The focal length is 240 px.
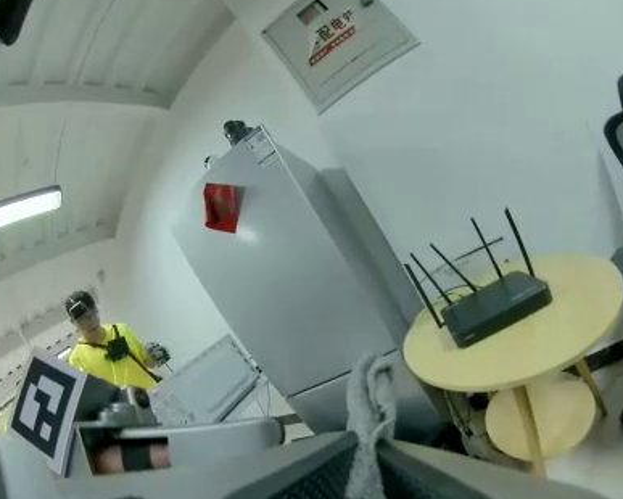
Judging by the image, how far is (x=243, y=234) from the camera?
837 mm

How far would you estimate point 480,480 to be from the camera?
0.039 m

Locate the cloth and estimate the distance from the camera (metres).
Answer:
(369, 448), 0.077 metres

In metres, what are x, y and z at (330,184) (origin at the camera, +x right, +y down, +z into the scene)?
(0.077, -0.281, 1.062)

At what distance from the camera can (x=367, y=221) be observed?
1.008 metres

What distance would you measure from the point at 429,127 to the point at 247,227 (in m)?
0.745

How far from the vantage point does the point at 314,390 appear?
0.809m

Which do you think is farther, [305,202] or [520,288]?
[305,202]

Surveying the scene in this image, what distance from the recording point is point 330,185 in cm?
106.4

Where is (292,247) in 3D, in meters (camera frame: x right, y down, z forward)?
(-0.061, -0.008, 0.784)

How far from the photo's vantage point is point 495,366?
31.9cm

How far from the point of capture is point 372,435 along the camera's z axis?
8.1cm

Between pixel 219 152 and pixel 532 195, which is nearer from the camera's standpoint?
pixel 532 195

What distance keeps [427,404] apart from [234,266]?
2.789 ft

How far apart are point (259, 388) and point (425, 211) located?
1.023m

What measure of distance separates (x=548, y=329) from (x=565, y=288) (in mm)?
157

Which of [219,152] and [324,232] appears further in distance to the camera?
[219,152]

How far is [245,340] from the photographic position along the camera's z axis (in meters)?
0.891
